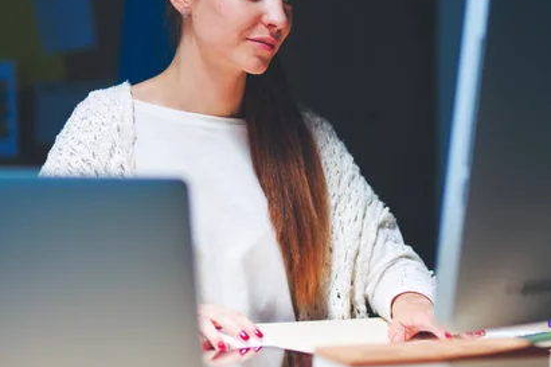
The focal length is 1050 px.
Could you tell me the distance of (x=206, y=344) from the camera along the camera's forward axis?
1337 mm

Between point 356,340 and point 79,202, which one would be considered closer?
point 79,202

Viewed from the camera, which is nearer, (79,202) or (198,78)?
(79,202)

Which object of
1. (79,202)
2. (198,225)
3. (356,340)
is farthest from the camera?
(198,225)

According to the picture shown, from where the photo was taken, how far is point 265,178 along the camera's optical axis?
190cm

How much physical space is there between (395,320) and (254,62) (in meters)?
0.55

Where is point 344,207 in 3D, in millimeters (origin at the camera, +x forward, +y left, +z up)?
(1927, -127, -44)

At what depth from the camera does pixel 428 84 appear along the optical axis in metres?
3.16

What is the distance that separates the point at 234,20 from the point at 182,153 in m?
0.26

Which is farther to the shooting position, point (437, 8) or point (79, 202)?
point (437, 8)

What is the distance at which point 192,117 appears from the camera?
1909mm

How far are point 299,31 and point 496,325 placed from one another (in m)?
2.14

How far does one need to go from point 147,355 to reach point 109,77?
2.16 m

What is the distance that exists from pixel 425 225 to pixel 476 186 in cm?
226

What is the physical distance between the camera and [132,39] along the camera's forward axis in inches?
90.6

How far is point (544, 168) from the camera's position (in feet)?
3.16

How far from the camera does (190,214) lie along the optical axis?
81 centimetres

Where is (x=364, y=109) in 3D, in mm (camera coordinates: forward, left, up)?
(3094, -264, 219)

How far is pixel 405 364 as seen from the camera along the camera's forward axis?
0.99 m

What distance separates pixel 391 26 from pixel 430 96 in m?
0.24

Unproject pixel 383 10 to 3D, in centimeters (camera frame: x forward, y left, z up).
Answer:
(310, -32, 51)

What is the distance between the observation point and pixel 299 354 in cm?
125

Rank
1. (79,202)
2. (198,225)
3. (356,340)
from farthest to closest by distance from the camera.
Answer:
(198,225)
(356,340)
(79,202)
